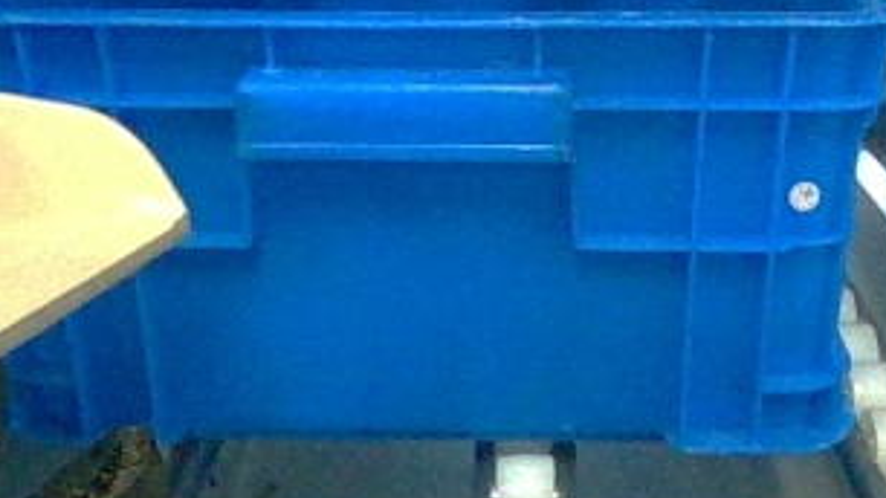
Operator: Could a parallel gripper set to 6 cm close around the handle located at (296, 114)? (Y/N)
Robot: Y.
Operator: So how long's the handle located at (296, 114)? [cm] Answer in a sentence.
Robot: The longest measurement of the handle located at (296, 114) is around 10.2 cm.
